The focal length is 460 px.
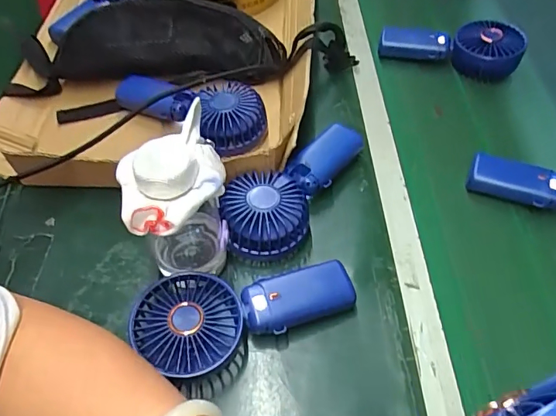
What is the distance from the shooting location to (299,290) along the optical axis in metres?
0.39

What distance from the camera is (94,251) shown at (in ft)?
1.47

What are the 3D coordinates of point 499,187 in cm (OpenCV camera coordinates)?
(23.1, -2.1, 48.3)

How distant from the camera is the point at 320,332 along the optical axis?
1.315 ft

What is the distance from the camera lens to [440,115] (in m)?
0.60

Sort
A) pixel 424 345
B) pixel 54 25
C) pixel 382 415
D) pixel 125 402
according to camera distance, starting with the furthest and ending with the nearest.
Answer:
1. pixel 54 25
2. pixel 424 345
3. pixel 382 415
4. pixel 125 402

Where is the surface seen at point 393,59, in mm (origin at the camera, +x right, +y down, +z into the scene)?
(158, -202, 630)

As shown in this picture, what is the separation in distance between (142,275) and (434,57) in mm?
471

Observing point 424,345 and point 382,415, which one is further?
point 424,345

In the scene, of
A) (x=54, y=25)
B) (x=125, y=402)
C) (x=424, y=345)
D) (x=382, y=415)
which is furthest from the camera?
(x=54, y=25)

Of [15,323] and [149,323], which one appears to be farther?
[149,323]

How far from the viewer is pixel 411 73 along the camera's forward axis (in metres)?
0.63

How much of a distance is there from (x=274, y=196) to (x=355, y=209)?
0.09 meters

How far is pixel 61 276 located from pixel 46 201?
100 millimetres

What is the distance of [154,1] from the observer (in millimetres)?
526

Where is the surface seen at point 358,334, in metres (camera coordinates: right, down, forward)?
(0.069, 0.109, 0.398)

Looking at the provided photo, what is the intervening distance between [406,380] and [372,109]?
13.24 inches

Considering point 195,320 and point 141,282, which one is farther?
point 141,282

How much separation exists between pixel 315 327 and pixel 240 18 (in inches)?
14.39

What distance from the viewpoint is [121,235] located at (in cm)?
46.2

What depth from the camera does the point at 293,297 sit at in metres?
0.38

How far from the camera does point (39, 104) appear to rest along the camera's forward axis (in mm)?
541

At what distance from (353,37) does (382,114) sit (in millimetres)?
167
